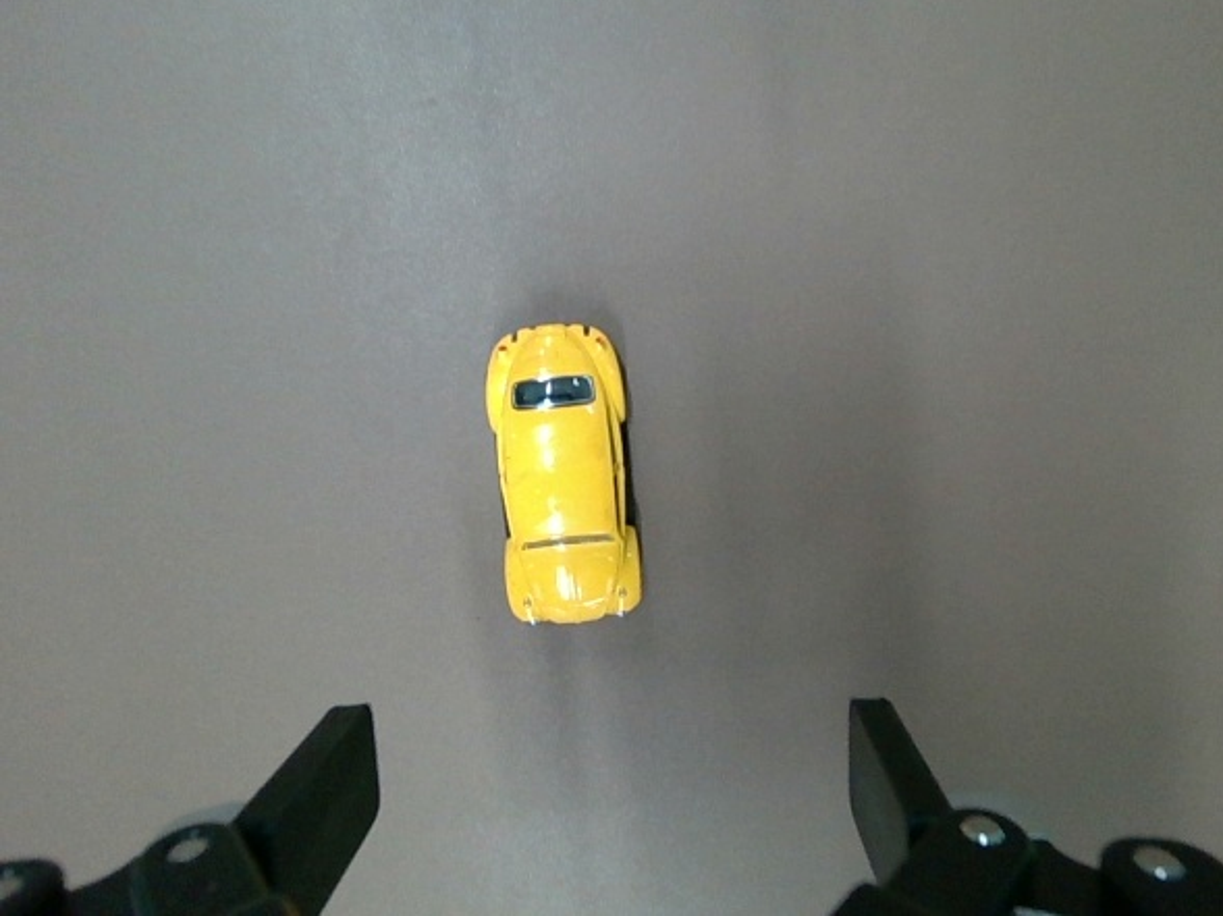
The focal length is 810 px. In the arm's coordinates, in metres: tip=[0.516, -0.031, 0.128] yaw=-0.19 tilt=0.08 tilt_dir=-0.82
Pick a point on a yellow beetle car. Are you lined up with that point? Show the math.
Yellow beetle car: pixel (555, 401)
Where the gripper would land: (613, 542)
Gap right in the image ≈ -0.018 m
Gap up in the image ≈ 0.050 m
Image right, in the arm's axes = (cos(yaw), sin(yaw)) = (cos(-0.19), sin(-0.19)) = (0.982, -0.189)
Image up, in the arm's axes = (-sin(yaw), cos(yaw)) = (0.189, 0.982)
Move = gap right · image right + gap up · image up = -0.018 · (0.982, -0.189) + 0.050 · (0.189, 0.982) = (-0.008, 0.053) m
Target = tip + move = (0.516, -0.031) + (-0.008, 0.053) = (0.508, 0.022) m
Distance to move = √((-0.008)² + 0.053²) = 0.054 m
Lined up (within 0.02 m)? 0.054 ≥ 0.02, so no
